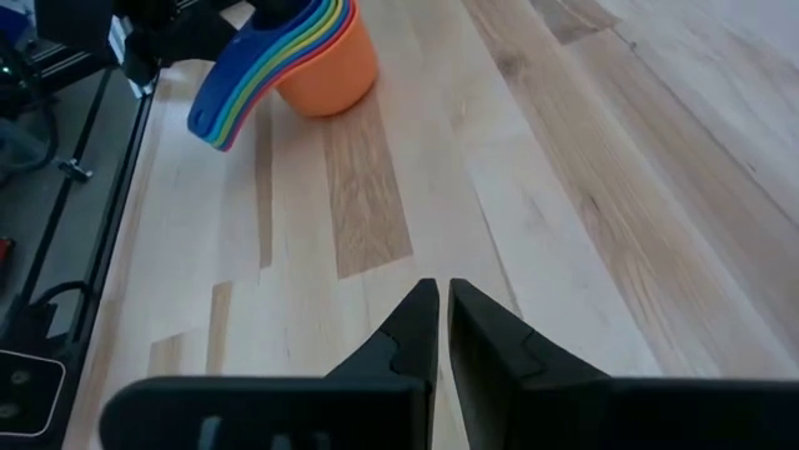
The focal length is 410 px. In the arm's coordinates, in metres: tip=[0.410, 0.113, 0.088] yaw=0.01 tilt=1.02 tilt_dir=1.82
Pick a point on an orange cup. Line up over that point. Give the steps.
Orange cup: pixel (326, 86)
Going straight down, the gripper lands at: (504, 381)
Gap right in the image ≈ -0.089 m
Gap up in the image ≈ 0.197 m
Image right, in the arm's axes = (cos(yaw), sin(yaw)) = (cos(0.01), sin(0.01)) = (1.000, 0.010)
Image up, in the arm's axes = (-sin(yaw), cos(yaw)) = (-0.010, 1.000)
Move = gap right × image right + gap up × image up = -0.089 × (1.000, 0.010) + 0.197 × (-0.010, 1.000) = (-0.091, 0.196) m
Goal = tip + move = (0.410, 0.113) + (-0.091, 0.196) = (0.319, 0.309) m
Distance to move = √((-0.091)² + 0.196²) = 0.216 m
Lined up already (within 0.02 m)? 0.216 ≥ 0.02, so no
